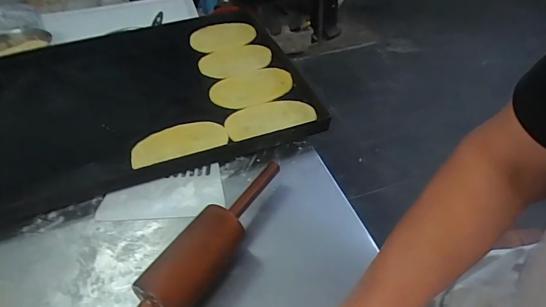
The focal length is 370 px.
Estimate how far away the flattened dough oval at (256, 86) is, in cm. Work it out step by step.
Opposite edges: (210, 99), (291, 78)
Actual size ≈ 14.7 cm
Apparent size = √((291 − 210)² + (99 − 78)²) = 84 px
Depth = focal length × actual size / apparent size = 370 × 14.7 / 84 = 64.8 cm
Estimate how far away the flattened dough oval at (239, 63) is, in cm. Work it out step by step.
Opposite edges: (199, 70), (271, 53)
Actual size ≈ 14.3 cm
Apparent size = √((271 − 199)² + (70 − 53)²) = 74 px
Depth = focal length × actual size / apparent size = 370 × 14.3 / 74 = 71.5 cm
